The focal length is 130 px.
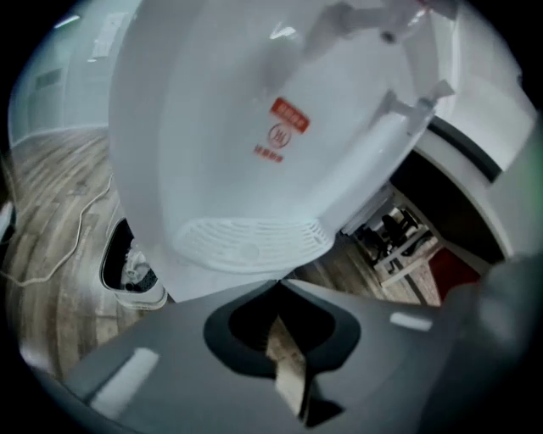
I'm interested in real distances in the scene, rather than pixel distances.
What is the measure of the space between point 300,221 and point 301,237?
0.101 feet

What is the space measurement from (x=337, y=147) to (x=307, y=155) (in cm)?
4.2

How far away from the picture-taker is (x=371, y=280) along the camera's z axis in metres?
0.94

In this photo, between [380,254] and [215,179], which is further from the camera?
[380,254]

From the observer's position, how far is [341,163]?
0.15 metres

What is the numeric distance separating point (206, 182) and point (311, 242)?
0.506 ft

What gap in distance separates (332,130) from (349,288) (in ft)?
3.31

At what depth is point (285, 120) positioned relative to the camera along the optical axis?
0.09 metres

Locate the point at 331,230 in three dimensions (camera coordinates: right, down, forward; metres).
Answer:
(0.109, 0.024, 0.228)

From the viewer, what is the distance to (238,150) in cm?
8.9

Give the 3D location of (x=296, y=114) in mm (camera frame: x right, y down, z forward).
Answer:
(18, -82, 85)

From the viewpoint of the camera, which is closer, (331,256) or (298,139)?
(298,139)

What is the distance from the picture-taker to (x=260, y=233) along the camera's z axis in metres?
0.15

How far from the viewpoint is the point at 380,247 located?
4.580 feet

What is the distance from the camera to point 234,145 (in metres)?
0.09

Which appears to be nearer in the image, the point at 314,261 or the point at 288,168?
the point at 288,168

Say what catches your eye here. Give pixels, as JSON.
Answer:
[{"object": "drip tray", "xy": [250, 242]}, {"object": "water dispenser", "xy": [280, 111]}, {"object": "trash can", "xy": [137, 272]}]

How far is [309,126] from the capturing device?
96mm
